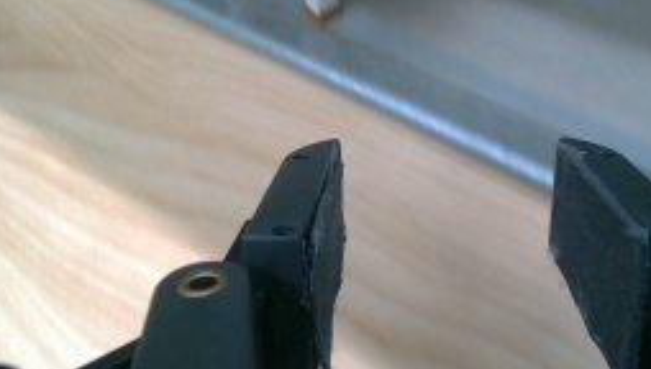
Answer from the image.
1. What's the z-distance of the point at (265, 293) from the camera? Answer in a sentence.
The distance from the camera to the point at (265, 293) is 3.0 inches.
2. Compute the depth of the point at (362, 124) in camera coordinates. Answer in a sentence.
In camera coordinates, the point at (362, 124) has a depth of 9.3 inches.
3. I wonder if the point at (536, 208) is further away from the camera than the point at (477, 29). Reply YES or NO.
NO
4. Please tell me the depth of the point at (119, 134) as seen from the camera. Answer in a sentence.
The distance between the lens and the point at (119, 134) is 10.3 inches.
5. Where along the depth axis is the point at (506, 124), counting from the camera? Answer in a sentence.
The distance between the lens and the point at (506, 124) is 8.7 inches.
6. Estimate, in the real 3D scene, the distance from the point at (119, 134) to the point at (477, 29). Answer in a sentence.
Going straight from the point at (119, 134) to the point at (477, 29) covers 6.7 inches.
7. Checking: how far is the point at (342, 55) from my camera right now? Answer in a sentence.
The z-distance from the camera to the point at (342, 55) is 10.1 inches.
